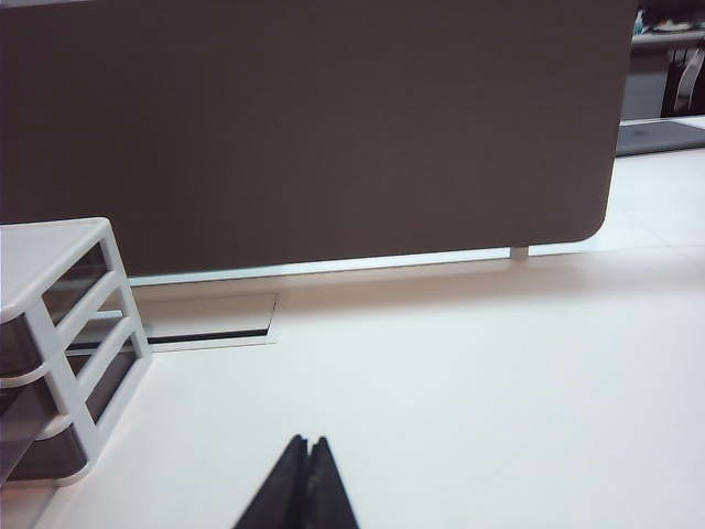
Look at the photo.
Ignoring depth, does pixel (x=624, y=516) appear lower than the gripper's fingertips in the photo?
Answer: yes
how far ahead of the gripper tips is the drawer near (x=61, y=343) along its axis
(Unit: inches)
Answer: 8.7
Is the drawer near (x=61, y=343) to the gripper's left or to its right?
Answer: left
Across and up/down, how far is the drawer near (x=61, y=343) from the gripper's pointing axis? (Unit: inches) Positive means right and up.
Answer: -8.5, -6.5
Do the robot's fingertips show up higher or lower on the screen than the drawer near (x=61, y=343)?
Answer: lower
